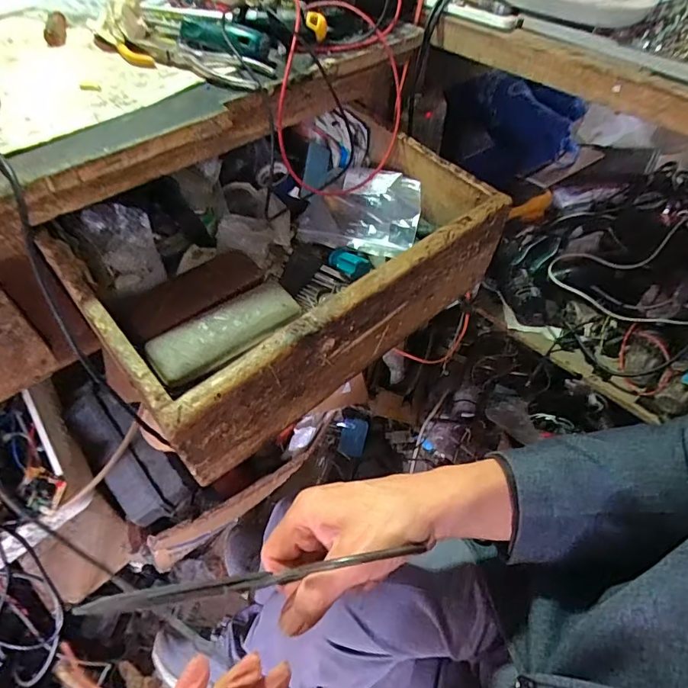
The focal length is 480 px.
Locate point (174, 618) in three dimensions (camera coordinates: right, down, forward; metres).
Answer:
(-0.318, 0.513, 0.889)

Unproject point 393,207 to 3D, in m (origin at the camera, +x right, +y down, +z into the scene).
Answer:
(0.055, -0.152, 0.528)

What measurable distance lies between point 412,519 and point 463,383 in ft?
2.46

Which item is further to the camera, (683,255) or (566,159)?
(566,159)

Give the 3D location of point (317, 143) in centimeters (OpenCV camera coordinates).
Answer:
(-3.4, -25.8, 61.3)

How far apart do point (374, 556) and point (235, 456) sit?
0.18 m

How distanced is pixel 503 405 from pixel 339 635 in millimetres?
559

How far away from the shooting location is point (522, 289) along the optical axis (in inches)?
29.55

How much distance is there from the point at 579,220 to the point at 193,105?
26.72 inches

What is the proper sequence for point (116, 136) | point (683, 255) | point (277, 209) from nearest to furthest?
1. point (116, 136)
2. point (277, 209)
3. point (683, 255)

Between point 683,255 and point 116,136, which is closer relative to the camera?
point 116,136

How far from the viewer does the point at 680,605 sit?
0.23 meters

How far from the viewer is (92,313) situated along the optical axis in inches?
15.30

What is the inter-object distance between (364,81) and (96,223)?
0.33m

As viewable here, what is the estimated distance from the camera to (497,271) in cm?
76.9

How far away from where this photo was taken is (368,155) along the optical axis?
596 mm

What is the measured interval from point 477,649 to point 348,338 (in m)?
0.27

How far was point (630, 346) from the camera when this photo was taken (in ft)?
2.33

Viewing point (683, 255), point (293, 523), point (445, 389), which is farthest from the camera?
point (445, 389)

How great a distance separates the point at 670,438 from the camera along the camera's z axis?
34.6cm

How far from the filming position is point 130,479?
2.436ft

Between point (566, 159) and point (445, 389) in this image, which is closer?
point (566, 159)

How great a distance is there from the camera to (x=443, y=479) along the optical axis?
325 millimetres
